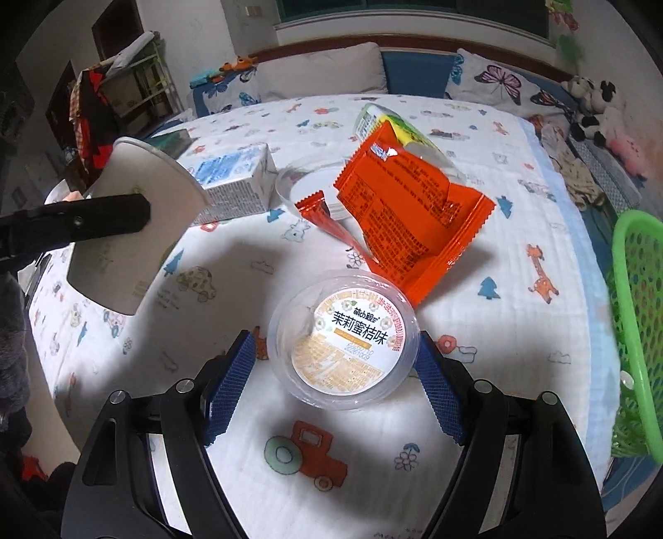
How much is the distance from point 286,311 to point 166,118? Answer in a sentence. In the real scene, point 286,311 and point 166,118 are separated by 231.7 centimetres, point to point.
How much distance separates the camera from point 461,231? Answer in a sentence. Seen from the camera, point 461,231 lies at a depth of 10.6 centimetres.
depth from camera for point 330,260
Answer in a sentence. The depth of point 330,260 is 18.7 centimetres.
Compute the depth of point 166,118 in camera coordinates. Answer in a sentence. The estimated depth of point 166,118 from the camera is 149.9 centimetres.
is point 259,251 nearer to camera compared to point 170,171 No
Looking at this photo, what's the depth of point 286,311? Answer in a sentence. In this image, the depth of point 286,311 is roughly 10.9 centimetres.
